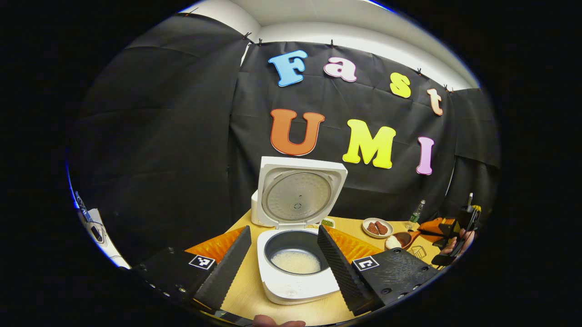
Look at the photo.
Checking: how far is the spot at pixel (181, 237) from my camera right now? Tell me briefly. I'd estimate 0.546 m.
From this vantage point, how far off is the spot at pixel (265, 76)? Tell me briefly. It's about 0.739 m away.
Kindly provide the distance between the spot at pixel (181, 237) and the spot at pixel (378, 243). Tell me briefly. I'd say 1.014 m.
